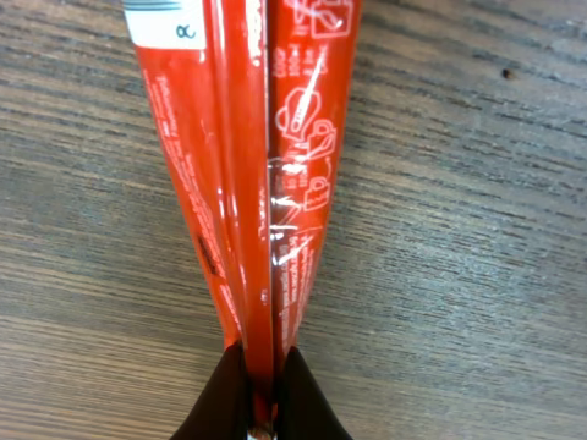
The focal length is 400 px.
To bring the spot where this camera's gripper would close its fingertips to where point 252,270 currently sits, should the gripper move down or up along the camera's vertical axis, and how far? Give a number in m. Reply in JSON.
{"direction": "up", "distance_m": 0.026}

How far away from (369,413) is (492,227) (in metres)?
0.075

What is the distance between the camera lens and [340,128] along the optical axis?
0.199 ft

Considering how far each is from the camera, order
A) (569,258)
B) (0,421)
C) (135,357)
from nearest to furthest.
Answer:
(569,258), (135,357), (0,421)

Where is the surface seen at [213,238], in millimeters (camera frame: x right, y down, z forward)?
(-14, 3, 67)

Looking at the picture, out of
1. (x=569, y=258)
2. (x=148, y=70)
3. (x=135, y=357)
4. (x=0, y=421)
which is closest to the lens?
(x=148, y=70)

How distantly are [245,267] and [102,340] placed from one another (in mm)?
57

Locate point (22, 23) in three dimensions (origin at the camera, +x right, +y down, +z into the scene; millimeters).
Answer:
(-39, -28, 53)

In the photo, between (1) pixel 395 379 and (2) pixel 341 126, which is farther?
(1) pixel 395 379

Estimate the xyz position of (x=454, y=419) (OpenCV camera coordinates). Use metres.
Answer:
(0.050, 0.062, 0.127)

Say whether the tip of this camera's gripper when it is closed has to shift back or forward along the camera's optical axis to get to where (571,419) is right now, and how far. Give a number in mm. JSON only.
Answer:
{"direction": "forward", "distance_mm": 32}

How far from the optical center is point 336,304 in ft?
0.301

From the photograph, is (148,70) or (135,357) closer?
(148,70)

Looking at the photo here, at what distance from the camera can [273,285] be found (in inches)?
2.75

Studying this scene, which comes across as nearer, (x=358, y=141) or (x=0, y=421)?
(x=358, y=141)

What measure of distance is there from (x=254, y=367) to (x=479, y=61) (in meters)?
0.064

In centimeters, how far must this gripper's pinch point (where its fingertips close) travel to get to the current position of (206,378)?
2.6

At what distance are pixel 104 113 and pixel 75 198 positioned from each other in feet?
0.065

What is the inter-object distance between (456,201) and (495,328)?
0.042 metres

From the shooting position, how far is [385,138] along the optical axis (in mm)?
66

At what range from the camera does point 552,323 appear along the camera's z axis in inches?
3.82

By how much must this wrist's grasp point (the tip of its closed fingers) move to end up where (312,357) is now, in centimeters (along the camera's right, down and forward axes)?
(1.2, 0.2, 1.0)

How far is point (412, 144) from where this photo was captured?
6.7 centimetres

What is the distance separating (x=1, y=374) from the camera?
0.360ft

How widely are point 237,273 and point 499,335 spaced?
7.0 centimetres

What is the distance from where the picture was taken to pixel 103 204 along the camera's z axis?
7.3cm

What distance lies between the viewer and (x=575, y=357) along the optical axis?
10.6 cm
